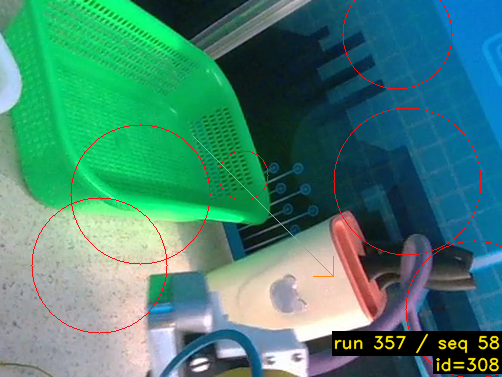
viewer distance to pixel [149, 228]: 57.7 centimeters
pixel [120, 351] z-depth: 45.4 centimeters
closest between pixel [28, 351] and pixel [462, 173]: pixel [28, 351]
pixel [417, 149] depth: 68.2 centimeters
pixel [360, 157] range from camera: 72.1 centimeters
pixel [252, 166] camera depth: 69.7 centimeters
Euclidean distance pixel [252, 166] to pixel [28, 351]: 40.6 centimeters
